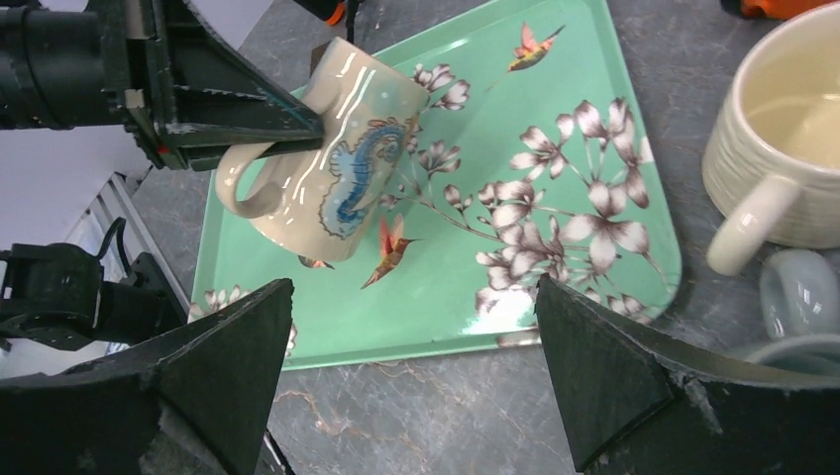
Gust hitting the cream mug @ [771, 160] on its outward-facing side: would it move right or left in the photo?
Left
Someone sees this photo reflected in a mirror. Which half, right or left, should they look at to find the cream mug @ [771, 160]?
Left
